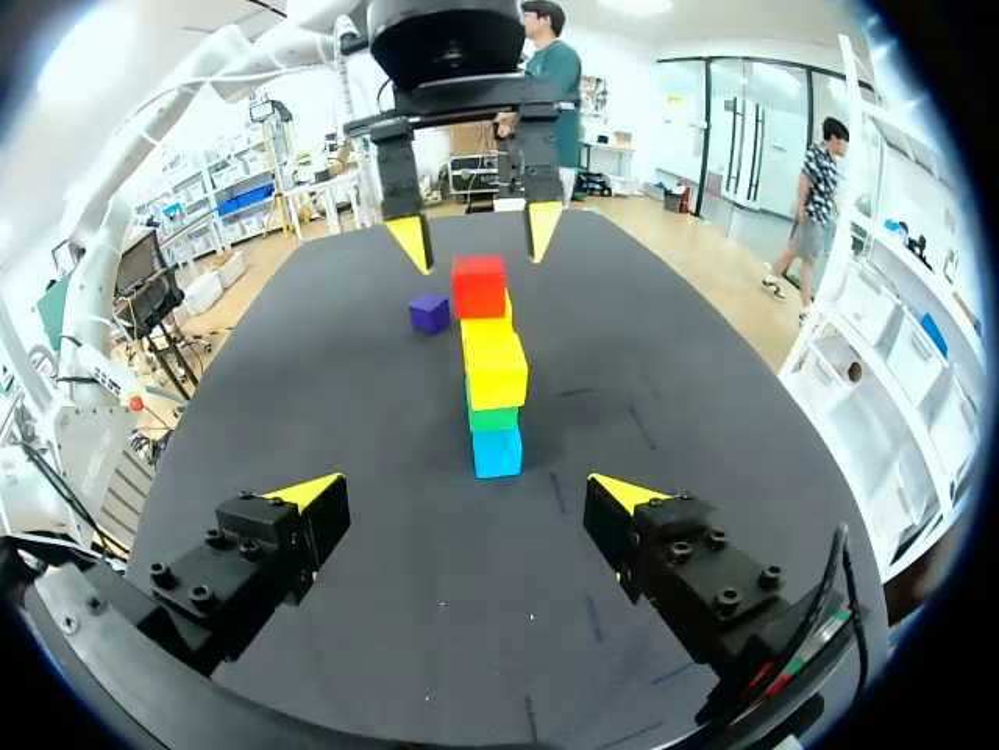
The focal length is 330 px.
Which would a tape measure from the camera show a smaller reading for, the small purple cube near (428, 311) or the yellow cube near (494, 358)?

the yellow cube

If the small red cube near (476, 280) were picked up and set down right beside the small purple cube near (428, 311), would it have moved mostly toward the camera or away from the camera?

away from the camera

